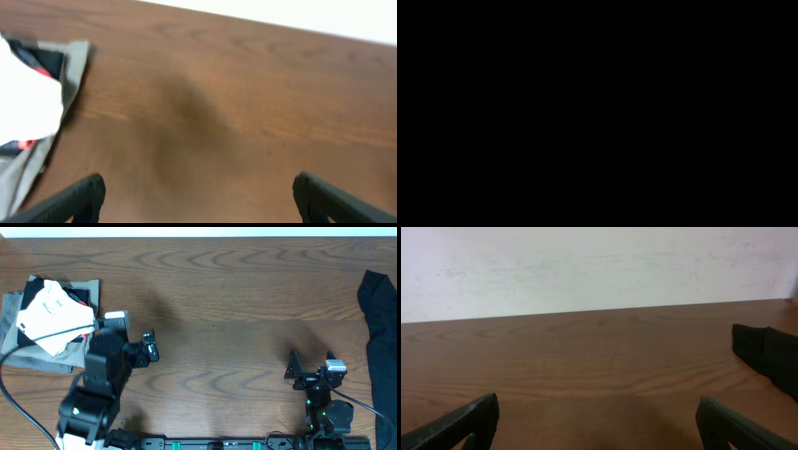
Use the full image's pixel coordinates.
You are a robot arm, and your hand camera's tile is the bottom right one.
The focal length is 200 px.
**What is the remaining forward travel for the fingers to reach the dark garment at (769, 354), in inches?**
9.8

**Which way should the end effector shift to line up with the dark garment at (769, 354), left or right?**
right

